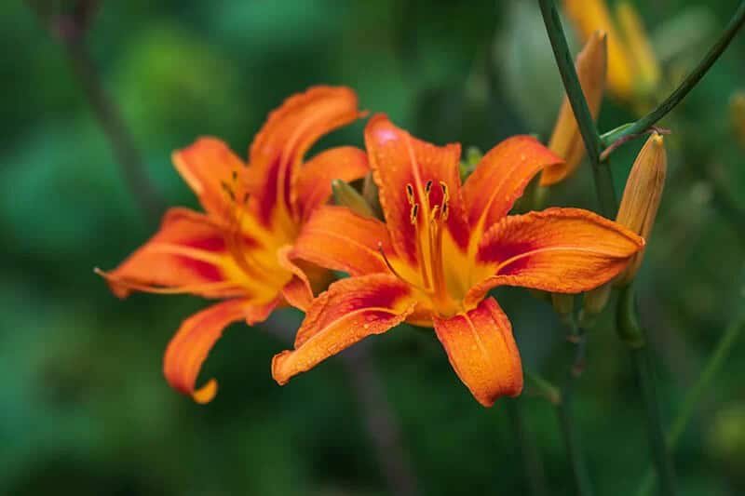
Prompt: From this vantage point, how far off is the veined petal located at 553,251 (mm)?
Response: ~502 millimetres

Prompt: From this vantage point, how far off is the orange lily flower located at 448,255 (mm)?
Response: ~569 millimetres

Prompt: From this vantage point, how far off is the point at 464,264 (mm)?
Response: ~567 millimetres

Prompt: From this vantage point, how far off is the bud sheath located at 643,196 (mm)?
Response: ~497 millimetres

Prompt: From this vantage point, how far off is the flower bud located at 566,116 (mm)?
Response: ~544 millimetres

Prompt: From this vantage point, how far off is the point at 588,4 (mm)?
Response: ~689 millimetres

